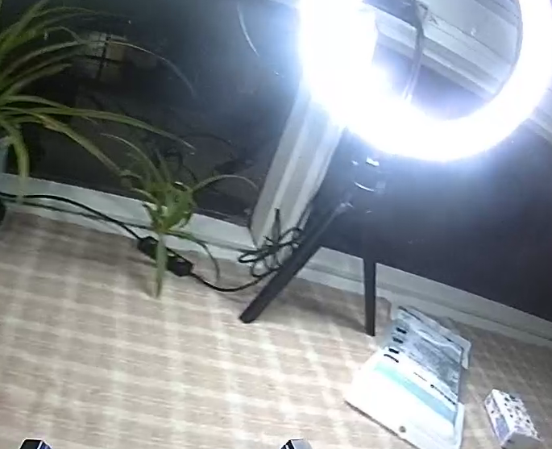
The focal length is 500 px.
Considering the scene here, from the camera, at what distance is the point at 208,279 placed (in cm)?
53.6

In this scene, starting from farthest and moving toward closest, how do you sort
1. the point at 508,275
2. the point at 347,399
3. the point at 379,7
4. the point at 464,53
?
the point at 508,275 → the point at 464,53 → the point at 379,7 → the point at 347,399

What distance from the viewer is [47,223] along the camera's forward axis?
0.517 meters

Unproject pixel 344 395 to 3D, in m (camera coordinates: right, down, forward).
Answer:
(0.068, 0.155, 0.441)

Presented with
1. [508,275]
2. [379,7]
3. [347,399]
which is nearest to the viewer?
[347,399]

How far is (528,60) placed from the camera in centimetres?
43.0

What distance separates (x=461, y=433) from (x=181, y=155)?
43.6 cm

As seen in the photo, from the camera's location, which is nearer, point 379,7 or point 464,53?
point 379,7

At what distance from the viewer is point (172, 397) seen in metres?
0.353

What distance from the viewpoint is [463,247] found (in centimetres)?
73.8

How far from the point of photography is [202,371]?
1.293 ft

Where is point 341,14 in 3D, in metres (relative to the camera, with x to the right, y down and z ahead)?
(0.061, -0.176, 0.389)

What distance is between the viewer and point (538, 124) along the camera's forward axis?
2.066 ft

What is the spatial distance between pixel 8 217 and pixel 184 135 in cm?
22.5

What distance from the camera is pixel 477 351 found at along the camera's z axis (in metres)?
0.650

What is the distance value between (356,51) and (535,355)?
56.4cm

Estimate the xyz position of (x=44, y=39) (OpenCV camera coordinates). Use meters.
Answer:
(-0.225, -0.203, 0.452)

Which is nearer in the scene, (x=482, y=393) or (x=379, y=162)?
(x=379, y=162)

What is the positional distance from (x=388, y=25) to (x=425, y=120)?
5.36 inches

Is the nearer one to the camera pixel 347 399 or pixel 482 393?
pixel 347 399

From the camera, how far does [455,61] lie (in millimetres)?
544

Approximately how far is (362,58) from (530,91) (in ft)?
0.611

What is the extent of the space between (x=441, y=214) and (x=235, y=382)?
437 mm
